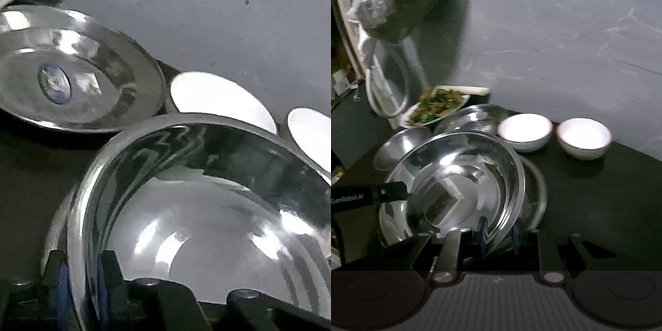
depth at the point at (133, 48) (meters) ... 0.371
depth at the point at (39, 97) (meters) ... 0.316
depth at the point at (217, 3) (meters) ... 0.378
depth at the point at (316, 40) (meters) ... 0.371
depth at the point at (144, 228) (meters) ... 0.195
